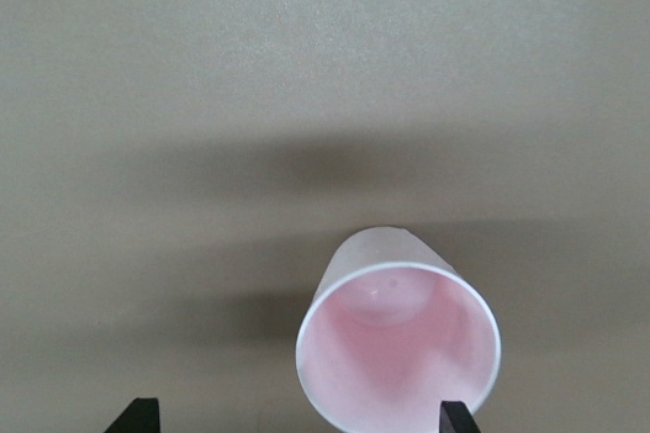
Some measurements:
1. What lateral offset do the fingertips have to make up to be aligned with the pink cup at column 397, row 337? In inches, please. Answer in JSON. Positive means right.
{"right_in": 1.8}
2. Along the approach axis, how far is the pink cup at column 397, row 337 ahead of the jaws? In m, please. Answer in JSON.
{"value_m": 0.086}
